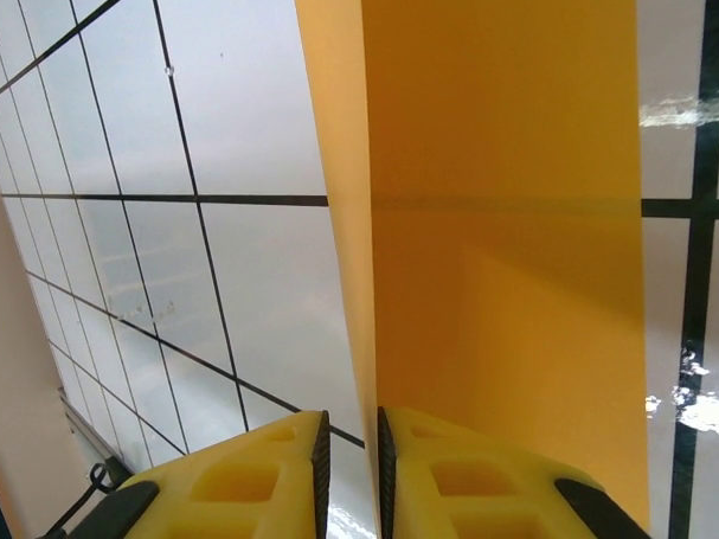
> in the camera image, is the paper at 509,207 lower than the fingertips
No.
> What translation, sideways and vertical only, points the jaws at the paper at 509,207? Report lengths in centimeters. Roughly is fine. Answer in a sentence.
Aiming the tool tip at the paper at 509,207 without moving forward requires 4 cm to the right and 3 cm up.
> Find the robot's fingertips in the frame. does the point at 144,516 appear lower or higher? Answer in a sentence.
In the frame, the point at 144,516 appears lower than the robot's fingertips.
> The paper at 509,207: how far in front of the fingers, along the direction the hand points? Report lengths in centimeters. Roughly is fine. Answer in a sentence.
Only counting the approach direction, the paper at 509,207 is forward of the fingertip plane by 4 cm.
